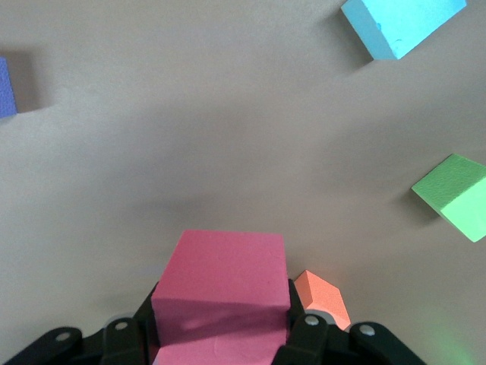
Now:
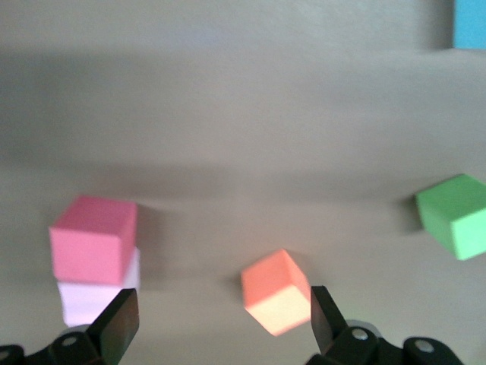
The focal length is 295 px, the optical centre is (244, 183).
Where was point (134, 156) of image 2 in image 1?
[160, 230]
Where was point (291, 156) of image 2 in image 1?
[276, 193]
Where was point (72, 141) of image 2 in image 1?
[118, 233]
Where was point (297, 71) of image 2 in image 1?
[249, 130]
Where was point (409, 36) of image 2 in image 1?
[329, 67]
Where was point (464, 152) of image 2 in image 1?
[442, 135]
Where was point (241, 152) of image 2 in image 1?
[234, 203]
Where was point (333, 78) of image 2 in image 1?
[281, 123]
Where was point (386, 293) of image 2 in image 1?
[435, 286]
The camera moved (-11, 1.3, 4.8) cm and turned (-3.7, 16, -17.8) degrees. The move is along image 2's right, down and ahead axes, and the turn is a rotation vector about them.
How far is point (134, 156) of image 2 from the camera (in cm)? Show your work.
Match in image 1: (160, 230)
Lens distortion: small
Without the rotation = (160, 230) rotated by (3.7, -16, 17.8) degrees = (53, 171)
Parallax in x = 53 - 134 = -81 px
Pixels from centre = 53 - 244 = -191 px
Depth = (focal length × move right - pixels from centre × move ahead) / parallax = (295 × (-11) - (-191) × 4.8) / (-81) = (-3245 - (-916.8)) / (-81) = -2328.2 / (-81) = 28.7 cm
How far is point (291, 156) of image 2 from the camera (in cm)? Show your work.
Match in image 1: (276, 193)
Lens distortion: small
Without the rotation = (276, 193) rotated by (3.7, -16, 17.8) degrees = (193, 171)
Parallax in x = 193 - 291 = -98 px
Pixels from centre = 193 - 244 = -51 px
Depth = (focal length × move right - pixels from centre × move ahead) / parallax = (295 × (-11) - (-51) × 4.8) / (-98) = (-3245 - (-244.8)) / (-98) = -3000.2 / (-98) = 30.6 cm
